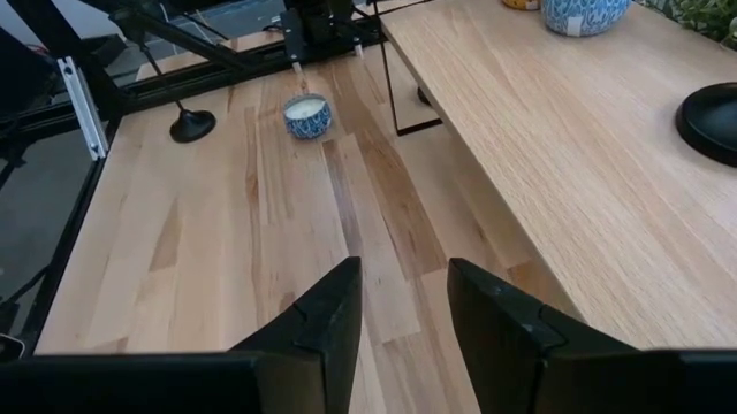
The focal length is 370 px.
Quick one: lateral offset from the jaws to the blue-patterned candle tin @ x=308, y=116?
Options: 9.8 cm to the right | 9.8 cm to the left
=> 9.8 cm to the left
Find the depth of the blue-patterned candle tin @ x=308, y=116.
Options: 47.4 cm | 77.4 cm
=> 47.4 cm
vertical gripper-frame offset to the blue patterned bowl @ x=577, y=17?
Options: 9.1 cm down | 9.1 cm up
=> 9.1 cm up
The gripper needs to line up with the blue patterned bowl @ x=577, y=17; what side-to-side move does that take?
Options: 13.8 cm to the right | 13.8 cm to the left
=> 13.8 cm to the right
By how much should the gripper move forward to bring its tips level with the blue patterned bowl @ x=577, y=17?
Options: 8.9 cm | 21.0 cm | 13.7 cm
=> 21.0 cm
